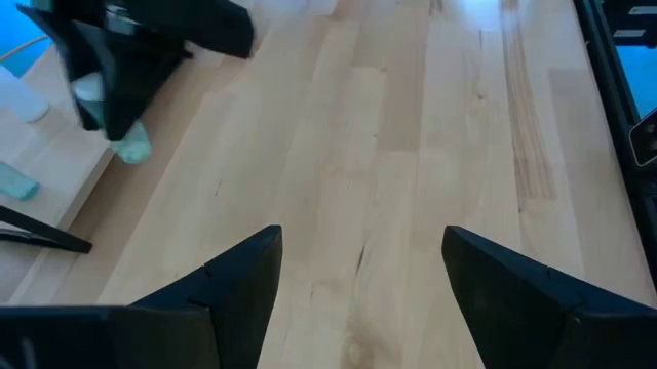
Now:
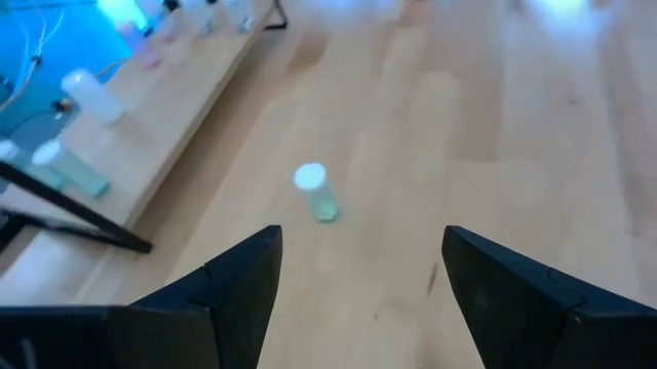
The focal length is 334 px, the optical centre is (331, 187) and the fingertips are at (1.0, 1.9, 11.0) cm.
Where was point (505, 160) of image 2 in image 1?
[423, 151]
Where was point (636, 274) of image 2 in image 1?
[522, 242]
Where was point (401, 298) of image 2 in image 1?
[333, 279]
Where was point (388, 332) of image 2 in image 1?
[322, 309]
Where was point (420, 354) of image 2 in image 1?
[350, 324]
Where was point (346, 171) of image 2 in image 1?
[282, 164]
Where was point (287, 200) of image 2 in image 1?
[227, 194]
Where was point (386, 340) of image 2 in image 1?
[320, 316]
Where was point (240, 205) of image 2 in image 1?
[181, 201]
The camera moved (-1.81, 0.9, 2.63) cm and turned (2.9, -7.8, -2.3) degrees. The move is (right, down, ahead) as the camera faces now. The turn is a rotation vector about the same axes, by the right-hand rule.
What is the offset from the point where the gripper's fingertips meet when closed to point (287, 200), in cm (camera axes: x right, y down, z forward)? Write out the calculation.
In image 1: (227, 194)
Lens distortion: small
Without the rotation = (227, 194) rotated by (-2.9, 7.8, 2.3) degrees = (274, 207)
Parallax in x = 274 − 287 = -13 px
Pixels from centre = 274 − 331 = -57 px
Depth = (focal length × move right − pixels from centre × move ahead) / parallax = (334 × (-1.81) − (-57) × 2.63) / (-13) = (-604.54 − (-149.91)) / (-13) = -454.63 / (-13) = 35.0 cm
Right of the camera = (x − centre x) × depth / focal length = (287 − 331) × 35.0 / 334 = -4.6 cm
Down from the camera = (y − centre y) × depth / focal length = (200 − 187) × 35.0 / 334 = 1.4 cm
Offset = (right, down, depth) − fingertips = (-4.6, 1.4, 35.0) − (1.0, 1.9, 11.0) = (-5.6, -0.5, 24.0) cm
Between the fingers? no
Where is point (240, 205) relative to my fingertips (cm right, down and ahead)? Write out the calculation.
In image 1: (181, 201)
Lens distortion: small
Without the rotation = (181, 201) rotated by (-2.9, 7.8, 2.3) degrees = (232, 212)
Parallax in x = 232 − 240 = -8 px, too small to triangulate
Depth by eye ≈ 35.2 cm
Right of the camera = (x − centre x) × depth / focal length = (240 − 331) × 35.2 / 334 = -9.6 cm
Down from the camera = (y − centre y) × depth / focal length = (205 − 187) × 35.2 / 334 = 1.9 cm
Offset = (right, down, depth) − fingertips = (-9.6, 1.9, 35.2) − (1.0, 1.9, 11.0) = (-10.6, 0.0, 24.2) cm
Between the fingers? no
